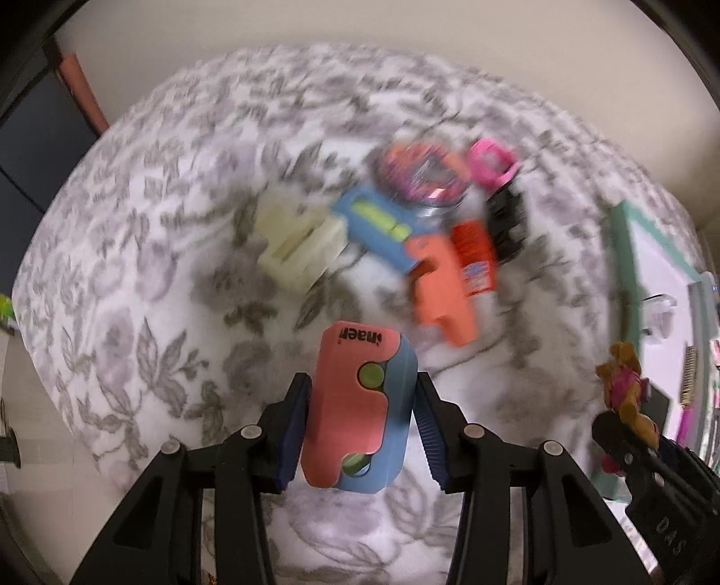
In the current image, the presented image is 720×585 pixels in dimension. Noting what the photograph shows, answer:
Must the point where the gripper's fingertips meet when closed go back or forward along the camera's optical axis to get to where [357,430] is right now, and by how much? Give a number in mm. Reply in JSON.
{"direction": "back", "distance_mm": 31}

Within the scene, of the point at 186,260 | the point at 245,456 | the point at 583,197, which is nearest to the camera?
the point at 245,456

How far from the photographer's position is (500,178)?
19.1 cm

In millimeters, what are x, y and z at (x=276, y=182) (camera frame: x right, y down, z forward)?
(-70, -107, 210)

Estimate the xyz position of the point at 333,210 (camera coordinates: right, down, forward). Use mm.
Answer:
(-17, -68, 180)

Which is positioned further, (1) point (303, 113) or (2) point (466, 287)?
(1) point (303, 113)

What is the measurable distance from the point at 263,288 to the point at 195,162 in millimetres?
184

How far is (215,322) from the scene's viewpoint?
17.2cm

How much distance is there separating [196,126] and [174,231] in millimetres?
183

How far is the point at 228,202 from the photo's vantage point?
0.205m

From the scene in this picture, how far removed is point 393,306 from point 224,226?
5.77 inches

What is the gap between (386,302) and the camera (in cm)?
17.5

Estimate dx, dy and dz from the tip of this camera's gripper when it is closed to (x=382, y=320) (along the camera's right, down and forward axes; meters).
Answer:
(0.015, -0.028, 0.041)

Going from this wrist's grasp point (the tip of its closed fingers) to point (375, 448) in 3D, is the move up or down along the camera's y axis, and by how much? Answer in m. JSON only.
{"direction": "down", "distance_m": 0.019}

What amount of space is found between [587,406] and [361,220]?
0.220m

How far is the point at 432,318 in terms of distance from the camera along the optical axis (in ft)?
0.495

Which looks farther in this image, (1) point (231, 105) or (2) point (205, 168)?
(1) point (231, 105)

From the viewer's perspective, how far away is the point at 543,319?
170 millimetres

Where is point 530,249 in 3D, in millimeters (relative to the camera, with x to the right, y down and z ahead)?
(138, -48, 188)

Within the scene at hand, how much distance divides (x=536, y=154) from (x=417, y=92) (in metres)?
0.161

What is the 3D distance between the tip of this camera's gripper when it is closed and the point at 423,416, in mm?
40

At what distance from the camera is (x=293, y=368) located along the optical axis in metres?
0.162

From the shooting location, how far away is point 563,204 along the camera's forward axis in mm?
205

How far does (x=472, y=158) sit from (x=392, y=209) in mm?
105

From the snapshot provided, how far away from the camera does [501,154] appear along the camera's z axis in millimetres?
215

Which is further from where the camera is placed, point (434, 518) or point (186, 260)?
point (186, 260)

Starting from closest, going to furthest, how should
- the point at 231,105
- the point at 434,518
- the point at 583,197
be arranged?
the point at 434,518
the point at 583,197
the point at 231,105
